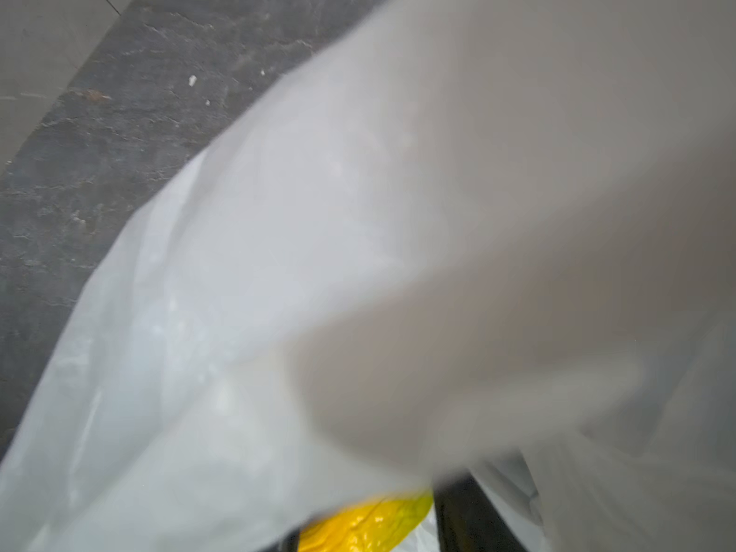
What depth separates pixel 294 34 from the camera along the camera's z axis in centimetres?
26.9

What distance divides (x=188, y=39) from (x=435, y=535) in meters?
0.415

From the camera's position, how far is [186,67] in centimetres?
29.2

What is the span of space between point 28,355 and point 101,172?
0.499 feet

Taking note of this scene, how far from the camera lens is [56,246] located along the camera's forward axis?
272 millimetres

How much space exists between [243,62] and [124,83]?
131 mm

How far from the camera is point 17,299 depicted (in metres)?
0.267

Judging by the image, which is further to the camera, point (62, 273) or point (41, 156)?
point (41, 156)

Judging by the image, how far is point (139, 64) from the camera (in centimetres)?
30.9

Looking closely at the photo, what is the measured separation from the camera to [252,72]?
0.883 feet

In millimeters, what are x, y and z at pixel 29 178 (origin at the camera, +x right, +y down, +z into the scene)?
(-326, -89, 305)

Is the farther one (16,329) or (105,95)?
(105,95)

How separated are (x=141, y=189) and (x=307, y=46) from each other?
178 mm

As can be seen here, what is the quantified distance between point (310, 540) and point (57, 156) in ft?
1.267

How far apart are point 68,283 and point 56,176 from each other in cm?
11.2

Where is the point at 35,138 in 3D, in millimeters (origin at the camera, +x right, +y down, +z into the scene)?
(-335, -130, 319)

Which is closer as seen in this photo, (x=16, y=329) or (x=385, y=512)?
(x=385, y=512)

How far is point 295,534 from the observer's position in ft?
0.295

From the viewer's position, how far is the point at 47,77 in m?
0.376

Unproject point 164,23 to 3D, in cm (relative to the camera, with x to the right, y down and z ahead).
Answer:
(-20.3, -23.7, 31.7)

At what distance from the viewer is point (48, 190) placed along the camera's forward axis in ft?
0.965

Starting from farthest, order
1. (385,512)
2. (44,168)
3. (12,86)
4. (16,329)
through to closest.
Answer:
(12,86) > (44,168) > (16,329) > (385,512)

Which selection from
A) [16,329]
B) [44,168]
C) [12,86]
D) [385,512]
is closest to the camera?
[385,512]
